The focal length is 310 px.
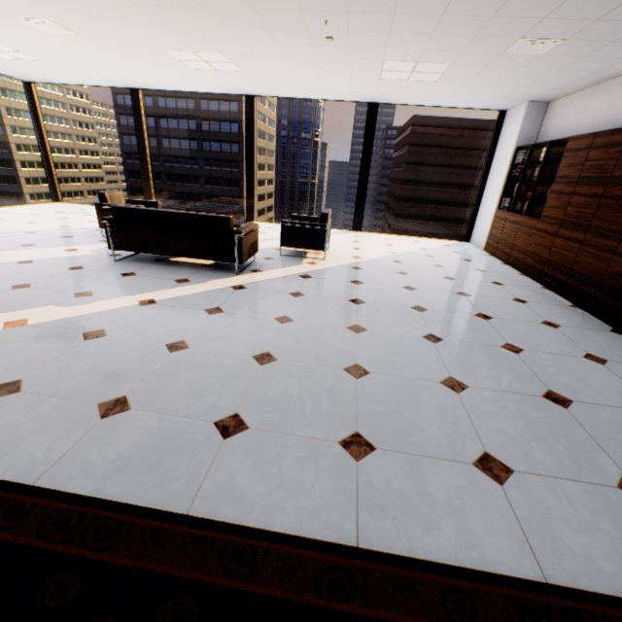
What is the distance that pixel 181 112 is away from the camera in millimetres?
60688

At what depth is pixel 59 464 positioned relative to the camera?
60.9 inches

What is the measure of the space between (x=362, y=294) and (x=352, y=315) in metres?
0.69

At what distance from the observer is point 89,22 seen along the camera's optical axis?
4156mm

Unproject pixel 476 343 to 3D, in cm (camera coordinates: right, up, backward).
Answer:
(163, -32, -305)

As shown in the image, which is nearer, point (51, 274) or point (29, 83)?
point (51, 274)

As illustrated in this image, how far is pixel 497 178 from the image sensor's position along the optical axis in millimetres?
7125

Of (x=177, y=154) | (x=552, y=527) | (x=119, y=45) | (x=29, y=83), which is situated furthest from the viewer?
(x=177, y=154)

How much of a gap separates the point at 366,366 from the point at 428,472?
981 millimetres

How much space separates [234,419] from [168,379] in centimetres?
64

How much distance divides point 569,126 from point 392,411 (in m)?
6.55

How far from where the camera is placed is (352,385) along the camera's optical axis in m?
2.30

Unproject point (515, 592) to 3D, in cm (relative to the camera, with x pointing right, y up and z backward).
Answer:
(78, -108, -119)

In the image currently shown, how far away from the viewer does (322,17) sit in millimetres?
3494

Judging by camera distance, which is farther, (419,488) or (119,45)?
(119,45)

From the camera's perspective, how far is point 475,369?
2.62 m

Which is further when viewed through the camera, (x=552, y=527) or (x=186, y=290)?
(x=186, y=290)

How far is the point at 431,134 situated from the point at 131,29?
62.4 m

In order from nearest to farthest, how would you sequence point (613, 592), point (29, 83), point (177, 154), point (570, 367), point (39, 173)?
point (613, 592) → point (570, 367) → point (29, 83) → point (177, 154) → point (39, 173)

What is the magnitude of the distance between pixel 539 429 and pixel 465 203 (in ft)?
218

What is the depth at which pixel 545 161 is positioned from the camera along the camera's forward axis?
17.8ft

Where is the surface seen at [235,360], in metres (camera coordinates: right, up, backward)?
(-0.60, -0.39, -2.48)

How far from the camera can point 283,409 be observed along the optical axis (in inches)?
79.3
